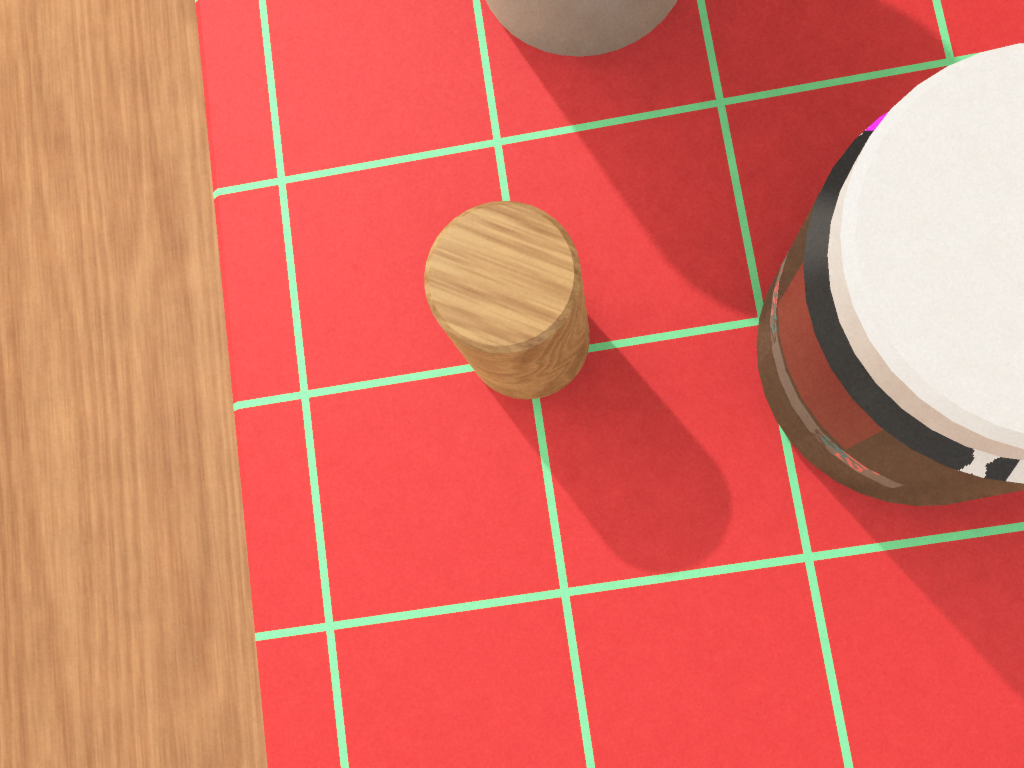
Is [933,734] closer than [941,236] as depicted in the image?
No

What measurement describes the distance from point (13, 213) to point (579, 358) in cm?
108.8

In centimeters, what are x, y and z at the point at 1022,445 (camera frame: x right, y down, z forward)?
(8.0, 1.0, 16.4)

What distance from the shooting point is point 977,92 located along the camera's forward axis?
17.3 cm

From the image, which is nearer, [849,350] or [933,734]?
[849,350]

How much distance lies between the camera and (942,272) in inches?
6.64

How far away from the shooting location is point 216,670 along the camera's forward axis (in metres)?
1.052

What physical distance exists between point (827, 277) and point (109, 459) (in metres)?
1.038

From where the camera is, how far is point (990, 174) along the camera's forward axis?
6.71 inches

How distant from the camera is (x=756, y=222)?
0.269 m

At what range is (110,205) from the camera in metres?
1.152

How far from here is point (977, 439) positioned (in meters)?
0.169

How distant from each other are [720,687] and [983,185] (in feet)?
0.443

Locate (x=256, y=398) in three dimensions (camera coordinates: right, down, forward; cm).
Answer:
(-6.7, 0.4, 27.5)

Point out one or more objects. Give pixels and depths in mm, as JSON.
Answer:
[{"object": "cylinder", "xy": [511, 297], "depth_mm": 209}]

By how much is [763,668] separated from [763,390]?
6.7 cm

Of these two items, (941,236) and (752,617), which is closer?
(941,236)

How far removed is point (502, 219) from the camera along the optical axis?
212 mm
